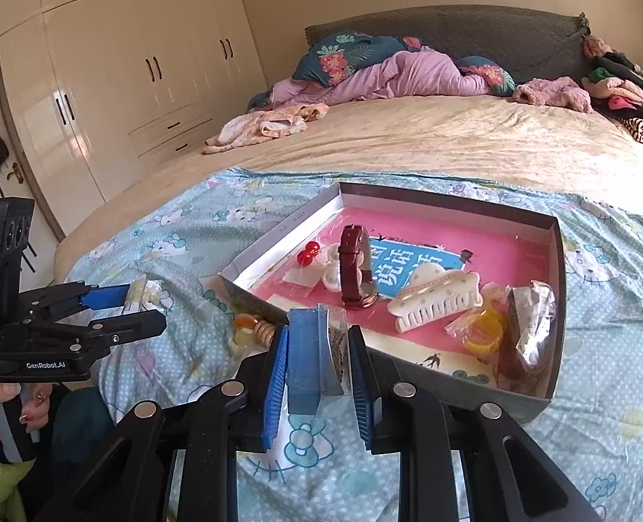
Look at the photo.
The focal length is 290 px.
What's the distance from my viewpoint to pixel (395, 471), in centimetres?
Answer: 14.6 cm.
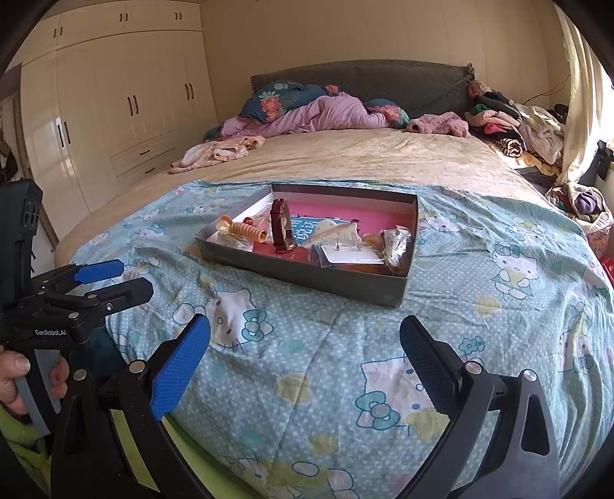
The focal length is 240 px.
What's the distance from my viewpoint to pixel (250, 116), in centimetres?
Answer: 132.5 cm.
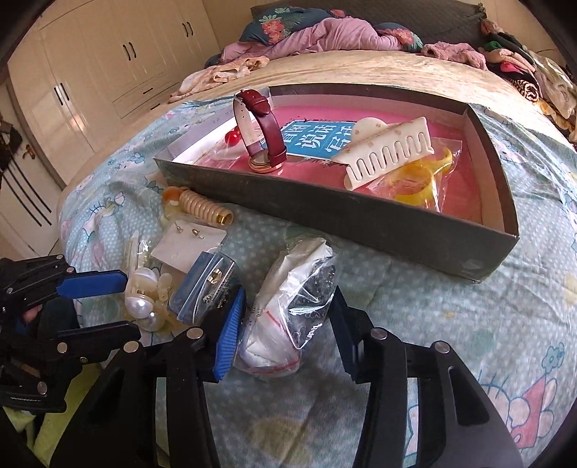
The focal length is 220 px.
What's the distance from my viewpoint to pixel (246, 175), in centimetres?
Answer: 12.9 cm.
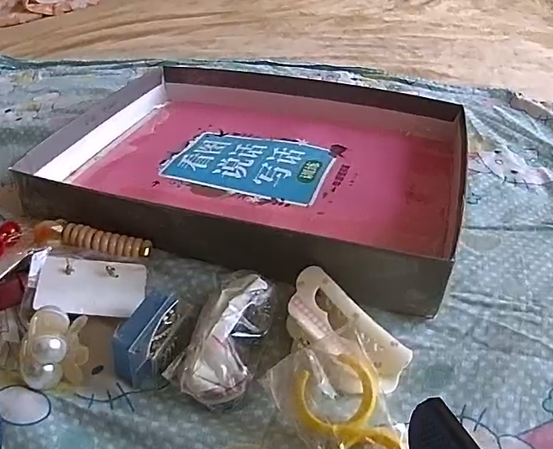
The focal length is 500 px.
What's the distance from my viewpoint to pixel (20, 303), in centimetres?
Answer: 26.5 cm.
